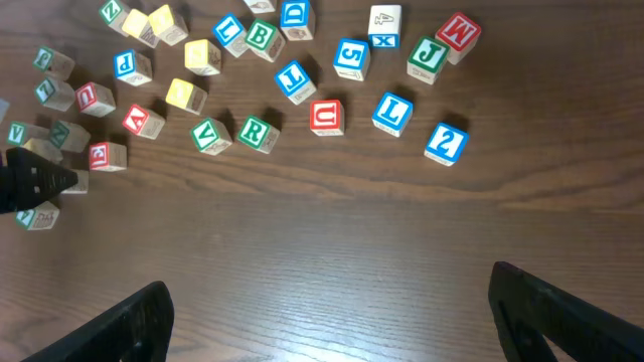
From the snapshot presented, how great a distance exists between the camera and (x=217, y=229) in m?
0.384

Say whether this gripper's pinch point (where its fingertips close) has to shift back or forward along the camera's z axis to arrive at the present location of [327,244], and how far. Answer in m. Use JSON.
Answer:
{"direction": "forward", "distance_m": 0.255}

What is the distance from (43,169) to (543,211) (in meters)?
0.527

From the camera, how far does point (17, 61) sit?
1.612 ft

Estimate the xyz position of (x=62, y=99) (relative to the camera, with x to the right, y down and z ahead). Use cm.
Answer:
(-34.9, -11.0, 44.1)

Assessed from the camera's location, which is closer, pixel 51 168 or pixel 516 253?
pixel 516 253

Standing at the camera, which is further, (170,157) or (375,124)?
(170,157)

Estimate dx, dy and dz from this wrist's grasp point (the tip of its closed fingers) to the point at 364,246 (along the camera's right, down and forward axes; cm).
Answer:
(4.8, 3.5, 24.5)

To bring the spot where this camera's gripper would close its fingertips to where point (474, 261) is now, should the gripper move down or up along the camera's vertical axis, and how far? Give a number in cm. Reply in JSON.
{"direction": "down", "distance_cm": 4.4}

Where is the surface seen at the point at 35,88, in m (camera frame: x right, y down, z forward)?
(-0.380, -0.122, 0.434)

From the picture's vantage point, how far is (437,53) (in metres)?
0.308

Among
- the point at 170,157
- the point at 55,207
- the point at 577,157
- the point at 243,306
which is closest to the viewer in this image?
the point at 577,157

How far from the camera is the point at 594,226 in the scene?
29.0 centimetres

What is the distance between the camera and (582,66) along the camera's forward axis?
0.995 feet

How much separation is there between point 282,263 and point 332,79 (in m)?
0.212

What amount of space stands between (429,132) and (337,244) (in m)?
0.151

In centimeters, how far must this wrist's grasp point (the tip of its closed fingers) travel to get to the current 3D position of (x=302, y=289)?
27.2

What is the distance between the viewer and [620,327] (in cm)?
5.9

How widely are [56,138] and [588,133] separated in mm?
598

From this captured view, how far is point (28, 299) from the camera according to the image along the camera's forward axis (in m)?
0.448

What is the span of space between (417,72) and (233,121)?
0.213 meters

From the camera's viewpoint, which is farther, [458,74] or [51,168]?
[51,168]

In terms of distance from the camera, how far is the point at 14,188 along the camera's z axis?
0.332m

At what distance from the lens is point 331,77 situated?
36.4 centimetres

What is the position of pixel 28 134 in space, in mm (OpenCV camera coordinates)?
(-394, -62, 439)

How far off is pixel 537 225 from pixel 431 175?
106 millimetres

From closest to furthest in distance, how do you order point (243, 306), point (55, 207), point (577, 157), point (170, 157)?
point (577, 157) < point (243, 306) < point (170, 157) < point (55, 207)
